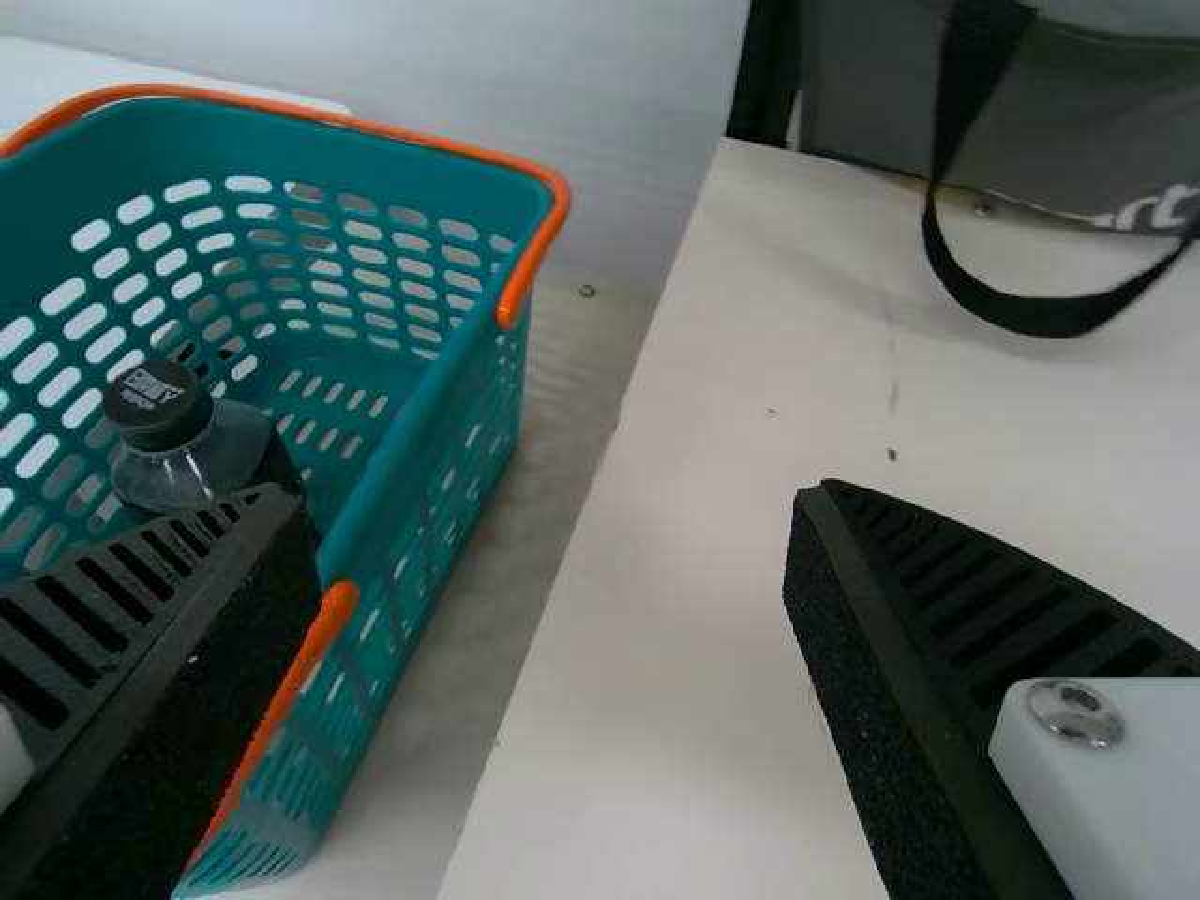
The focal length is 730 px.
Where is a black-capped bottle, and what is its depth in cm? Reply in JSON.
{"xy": [197, 458], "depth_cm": 33.0}
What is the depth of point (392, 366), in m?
0.53
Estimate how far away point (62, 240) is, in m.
0.37
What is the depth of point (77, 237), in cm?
38.5
